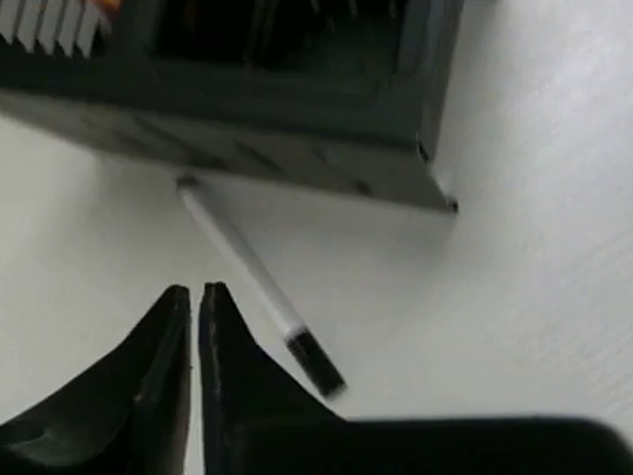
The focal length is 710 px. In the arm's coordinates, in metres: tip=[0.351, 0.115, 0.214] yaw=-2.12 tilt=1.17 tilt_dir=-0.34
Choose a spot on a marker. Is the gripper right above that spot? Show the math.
Marker: at (224, 237)
Going straight down, the gripper lands at: (397, 342)
Error right in the picture ≈ -0.081 m
Error up in the picture ≈ 0.055 m
Picture right, in the arm's axes = (cos(yaw), sin(yaw)) = (cos(-2.12), sin(-2.12)) = (-0.522, -0.853)
Picture up, in the arm's axes = (-sin(yaw), cos(yaw)) = (0.853, -0.522)
Move = error right × picture right + error up × picture up = -0.081 × (-0.522, -0.853) + 0.055 × (0.853, -0.522) = (0.089, 0.040) m
New position = tip + move = (0.351, 0.115) + (0.089, 0.040) = (0.440, 0.155) m
Distance to move = √(0.089² + 0.040²) = 0.098 m
Lined up (within 0.02 m)? 0.098 ≥ 0.02, so no
